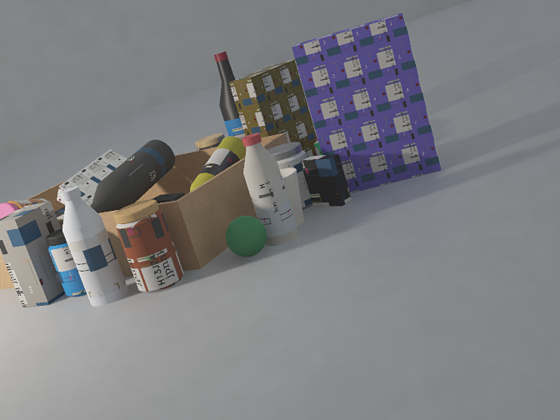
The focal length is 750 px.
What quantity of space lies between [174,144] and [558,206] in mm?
1892

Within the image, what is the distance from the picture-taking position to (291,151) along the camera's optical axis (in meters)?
1.371

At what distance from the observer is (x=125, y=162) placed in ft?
4.991

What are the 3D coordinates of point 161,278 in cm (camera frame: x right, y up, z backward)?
(-18.6, -10.8, -117.8)

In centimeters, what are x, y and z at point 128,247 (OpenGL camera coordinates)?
(-23.6, -5.9, -117.1)

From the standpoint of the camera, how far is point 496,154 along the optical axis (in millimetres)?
1376

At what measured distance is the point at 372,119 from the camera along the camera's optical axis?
1366mm

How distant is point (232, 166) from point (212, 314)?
398 mm

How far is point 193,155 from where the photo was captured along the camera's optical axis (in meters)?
1.649

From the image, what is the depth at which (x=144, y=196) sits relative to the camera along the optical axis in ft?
5.757

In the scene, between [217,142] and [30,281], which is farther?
[217,142]

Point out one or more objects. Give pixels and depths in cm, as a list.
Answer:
- jar (148, 246): 116.4 cm
- box (368, 102): 135.8 cm
- ball (246, 236): 118.6 cm

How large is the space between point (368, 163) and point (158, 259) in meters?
0.446

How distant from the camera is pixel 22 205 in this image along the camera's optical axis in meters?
1.543

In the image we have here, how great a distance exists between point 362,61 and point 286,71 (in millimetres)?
398

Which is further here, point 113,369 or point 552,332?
point 113,369

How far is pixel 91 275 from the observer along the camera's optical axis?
1.190 metres

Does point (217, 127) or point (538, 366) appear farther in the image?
point (217, 127)
